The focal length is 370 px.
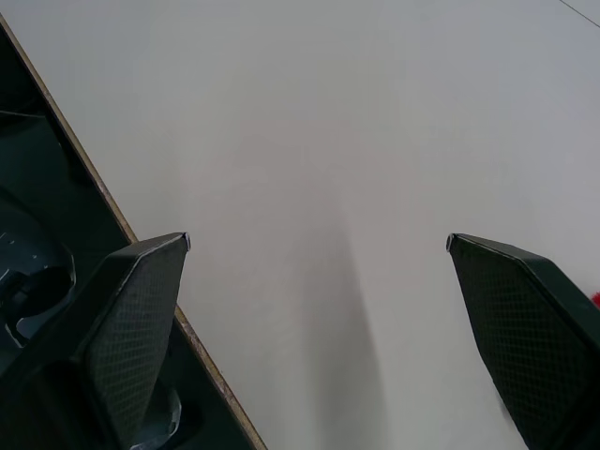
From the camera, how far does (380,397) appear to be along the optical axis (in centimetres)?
12.4

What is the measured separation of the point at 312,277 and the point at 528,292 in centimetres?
8.5

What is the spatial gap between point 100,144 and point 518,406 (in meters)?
0.174

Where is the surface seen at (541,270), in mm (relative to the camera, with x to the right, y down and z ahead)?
(45, 8, 67)

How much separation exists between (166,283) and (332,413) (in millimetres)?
73

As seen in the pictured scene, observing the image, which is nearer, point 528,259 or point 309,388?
point 528,259

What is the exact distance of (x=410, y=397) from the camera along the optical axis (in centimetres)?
12.4

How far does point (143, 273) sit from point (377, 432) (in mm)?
93

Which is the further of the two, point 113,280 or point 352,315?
point 352,315

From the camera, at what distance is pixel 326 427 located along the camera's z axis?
0.117 metres

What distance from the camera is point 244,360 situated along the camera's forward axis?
12.3 cm

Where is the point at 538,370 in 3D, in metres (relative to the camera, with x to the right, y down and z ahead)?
(0.042, 0.025, 0.064)

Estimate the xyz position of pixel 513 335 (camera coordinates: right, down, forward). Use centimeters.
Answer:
(4.2, 2.1, 7.1)

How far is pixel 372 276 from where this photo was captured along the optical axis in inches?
5.76

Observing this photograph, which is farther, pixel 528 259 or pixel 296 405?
pixel 296 405

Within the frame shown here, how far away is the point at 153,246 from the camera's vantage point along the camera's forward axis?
0.080m

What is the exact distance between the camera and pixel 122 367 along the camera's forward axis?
0.203 ft

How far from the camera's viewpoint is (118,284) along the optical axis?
64mm

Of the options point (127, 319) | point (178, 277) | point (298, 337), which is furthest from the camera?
point (298, 337)

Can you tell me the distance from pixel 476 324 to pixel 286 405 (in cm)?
6.6

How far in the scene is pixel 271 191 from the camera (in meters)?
0.162

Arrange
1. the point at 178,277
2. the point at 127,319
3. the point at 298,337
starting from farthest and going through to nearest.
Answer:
1. the point at 298,337
2. the point at 178,277
3. the point at 127,319
